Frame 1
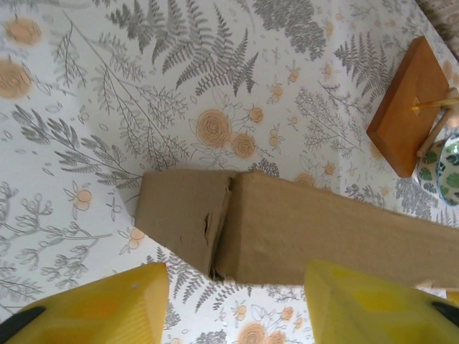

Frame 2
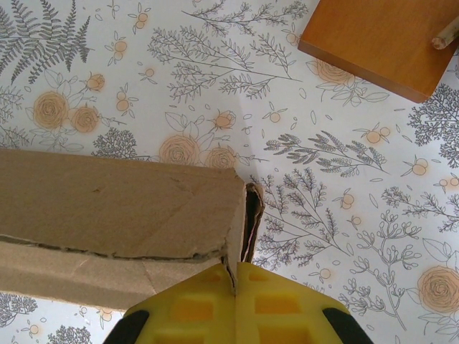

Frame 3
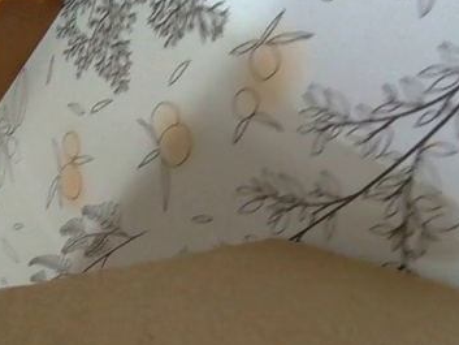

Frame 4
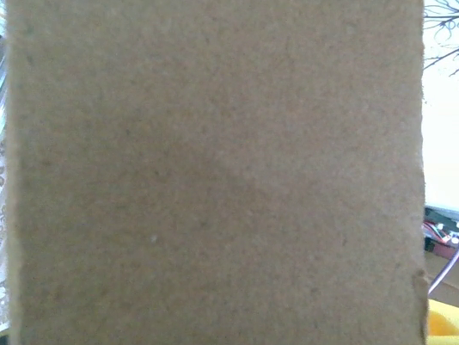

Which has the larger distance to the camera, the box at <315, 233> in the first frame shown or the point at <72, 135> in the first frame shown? the point at <72, 135> in the first frame shown
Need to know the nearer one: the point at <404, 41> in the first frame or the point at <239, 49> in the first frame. the point at <239, 49> in the first frame
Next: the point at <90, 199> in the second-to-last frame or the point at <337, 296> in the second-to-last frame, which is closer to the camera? the point at <337, 296> in the second-to-last frame
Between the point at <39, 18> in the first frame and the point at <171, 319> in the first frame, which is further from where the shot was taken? the point at <171, 319> in the first frame
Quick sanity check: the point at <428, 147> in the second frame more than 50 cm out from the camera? no
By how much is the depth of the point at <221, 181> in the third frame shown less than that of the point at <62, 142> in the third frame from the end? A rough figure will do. 18 cm
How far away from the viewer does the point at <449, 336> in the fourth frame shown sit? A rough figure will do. approximately 6 cm
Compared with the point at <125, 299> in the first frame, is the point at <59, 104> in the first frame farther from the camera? yes
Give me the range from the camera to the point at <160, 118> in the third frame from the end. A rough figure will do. approximately 27 cm
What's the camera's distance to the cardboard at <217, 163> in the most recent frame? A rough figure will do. approximately 6 cm
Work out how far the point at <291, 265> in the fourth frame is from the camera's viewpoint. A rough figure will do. approximately 6 cm
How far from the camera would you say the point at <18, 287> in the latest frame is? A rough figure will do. approximately 5 cm
